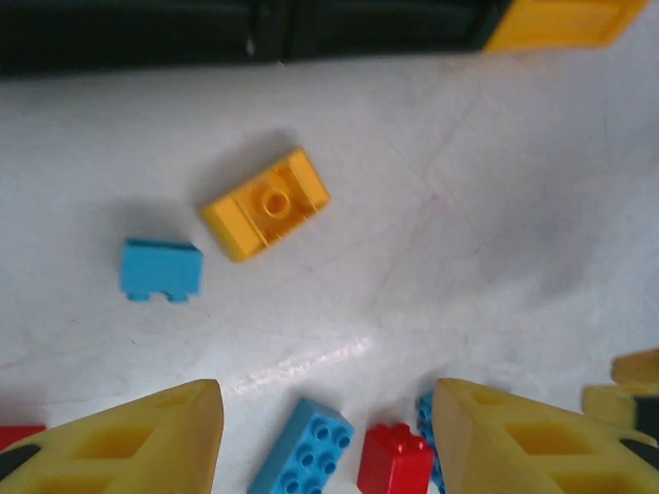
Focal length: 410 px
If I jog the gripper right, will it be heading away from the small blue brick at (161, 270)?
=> Yes
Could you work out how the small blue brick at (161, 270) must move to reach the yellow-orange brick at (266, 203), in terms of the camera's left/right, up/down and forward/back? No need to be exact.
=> 4 cm right, 3 cm up, 3 cm forward
